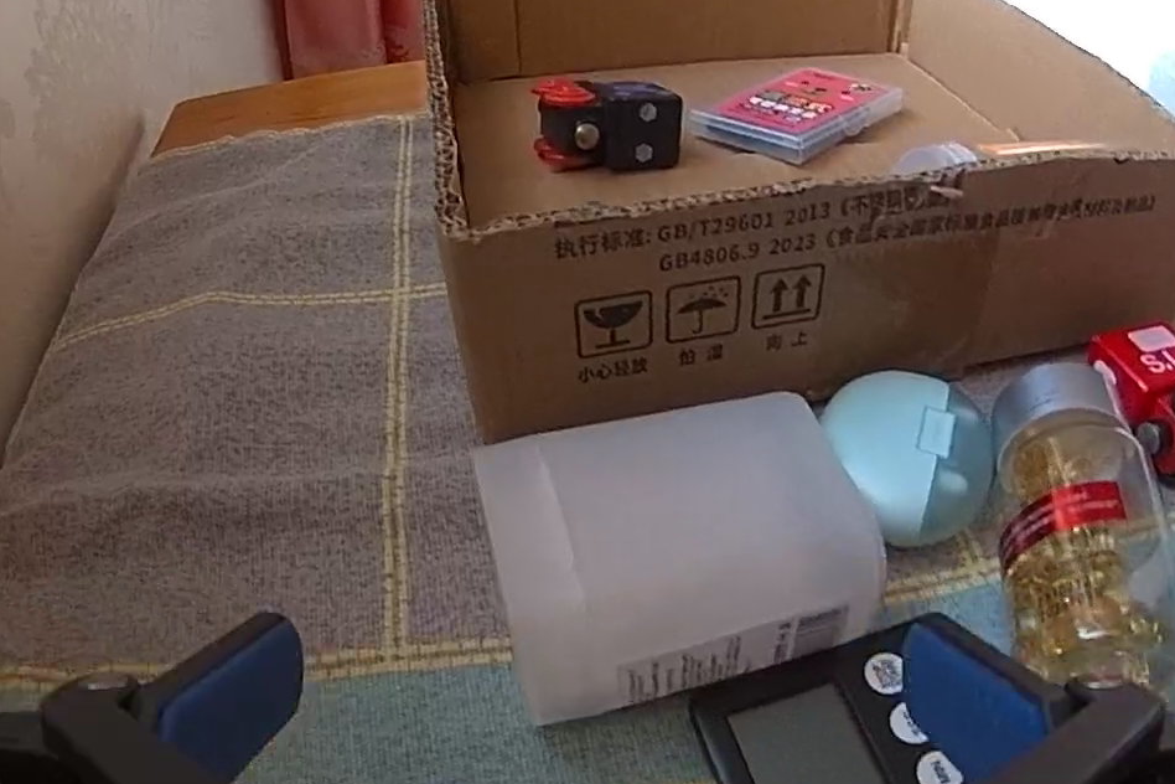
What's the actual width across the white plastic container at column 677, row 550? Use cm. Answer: About 8.1 cm.
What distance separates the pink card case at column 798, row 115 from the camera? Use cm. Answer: About 36.1 cm.
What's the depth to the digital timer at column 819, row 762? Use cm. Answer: About 18.7 cm.
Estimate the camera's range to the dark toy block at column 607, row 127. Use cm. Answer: About 33.1 cm.
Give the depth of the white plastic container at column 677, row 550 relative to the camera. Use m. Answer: About 0.190 m.
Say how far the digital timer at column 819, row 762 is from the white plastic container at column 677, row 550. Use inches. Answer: About 2.3 in.
